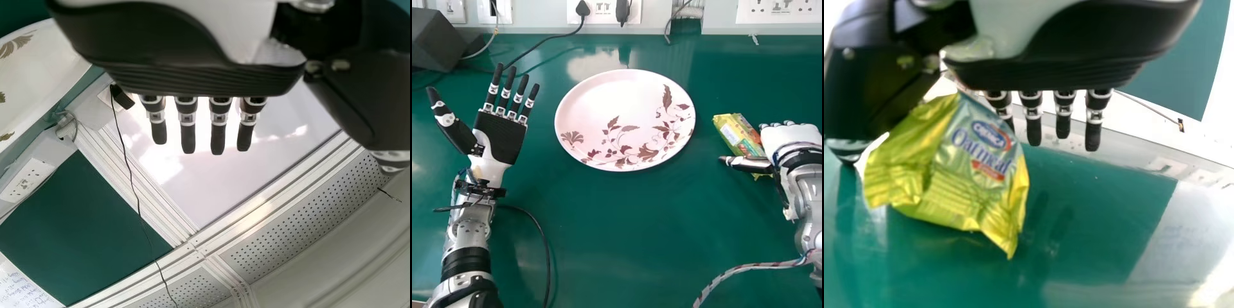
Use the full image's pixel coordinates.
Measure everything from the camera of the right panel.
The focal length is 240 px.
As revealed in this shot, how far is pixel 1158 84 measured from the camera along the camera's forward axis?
637 millimetres

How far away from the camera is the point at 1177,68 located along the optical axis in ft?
2.060

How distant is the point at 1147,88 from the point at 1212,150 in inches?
10.97

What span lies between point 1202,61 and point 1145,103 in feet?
0.833

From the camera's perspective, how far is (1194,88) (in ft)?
2.145

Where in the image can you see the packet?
[974, 163]

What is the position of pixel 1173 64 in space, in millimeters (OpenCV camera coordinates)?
(374, -247, 622)

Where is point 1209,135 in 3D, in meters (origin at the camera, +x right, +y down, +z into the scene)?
(0.519, -0.044, 0.660)

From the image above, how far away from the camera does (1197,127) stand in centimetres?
66.0

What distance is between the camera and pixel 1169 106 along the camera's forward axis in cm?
66.4

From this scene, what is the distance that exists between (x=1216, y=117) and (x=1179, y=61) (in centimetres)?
25.0

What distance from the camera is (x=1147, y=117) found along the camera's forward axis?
600mm

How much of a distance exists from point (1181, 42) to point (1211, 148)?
0.331m

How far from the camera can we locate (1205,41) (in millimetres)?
607

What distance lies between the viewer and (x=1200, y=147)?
2.019ft
